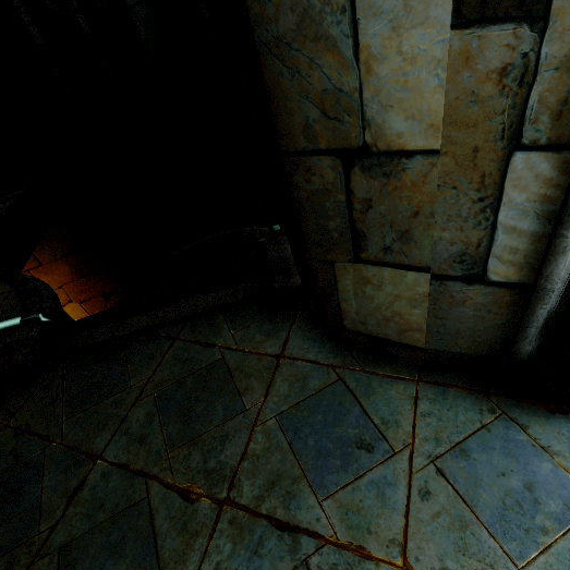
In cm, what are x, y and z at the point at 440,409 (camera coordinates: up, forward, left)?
(-72, 206, -92)

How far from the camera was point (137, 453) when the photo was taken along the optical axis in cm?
230

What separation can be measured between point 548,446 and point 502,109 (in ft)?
5.61

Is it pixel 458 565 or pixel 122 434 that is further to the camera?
pixel 122 434

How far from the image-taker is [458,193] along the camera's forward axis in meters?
1.33

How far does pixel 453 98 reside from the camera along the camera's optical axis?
1.10 metres

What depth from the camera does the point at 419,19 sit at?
992 millimetres

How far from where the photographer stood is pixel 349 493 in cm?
188

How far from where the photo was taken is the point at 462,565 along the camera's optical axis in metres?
1.59

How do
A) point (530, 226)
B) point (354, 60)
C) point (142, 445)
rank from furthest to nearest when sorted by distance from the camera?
point (142, 445) > point (530, 226) > point (354, 60)

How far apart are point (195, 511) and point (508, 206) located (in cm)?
216

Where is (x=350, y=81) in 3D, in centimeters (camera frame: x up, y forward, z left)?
(73, 121, -24)

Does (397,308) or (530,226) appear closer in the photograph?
(530,226)

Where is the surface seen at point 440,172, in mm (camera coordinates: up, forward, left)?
(432, 1296, -597)

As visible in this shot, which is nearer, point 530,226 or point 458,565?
point 530,226

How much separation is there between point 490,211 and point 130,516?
2.42 metres

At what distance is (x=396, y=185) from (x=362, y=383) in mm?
1355

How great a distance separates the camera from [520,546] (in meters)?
1.59

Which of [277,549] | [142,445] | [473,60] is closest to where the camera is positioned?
[473,60]

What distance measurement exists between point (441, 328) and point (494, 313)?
287 mm

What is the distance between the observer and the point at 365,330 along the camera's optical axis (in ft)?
7.43

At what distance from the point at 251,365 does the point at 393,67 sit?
2.04m

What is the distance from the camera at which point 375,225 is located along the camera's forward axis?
1617 millimetres
